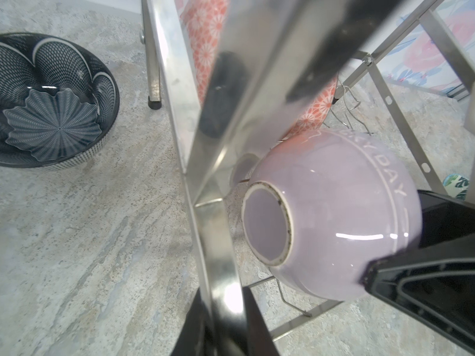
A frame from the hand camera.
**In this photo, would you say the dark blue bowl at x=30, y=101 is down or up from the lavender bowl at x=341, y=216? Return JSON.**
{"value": "up"}

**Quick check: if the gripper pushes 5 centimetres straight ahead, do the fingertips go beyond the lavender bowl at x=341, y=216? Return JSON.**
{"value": true}

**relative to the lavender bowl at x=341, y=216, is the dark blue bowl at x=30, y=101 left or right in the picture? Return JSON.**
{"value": "left"}

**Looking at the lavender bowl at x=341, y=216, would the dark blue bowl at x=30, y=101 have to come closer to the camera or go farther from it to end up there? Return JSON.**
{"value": "closer"}

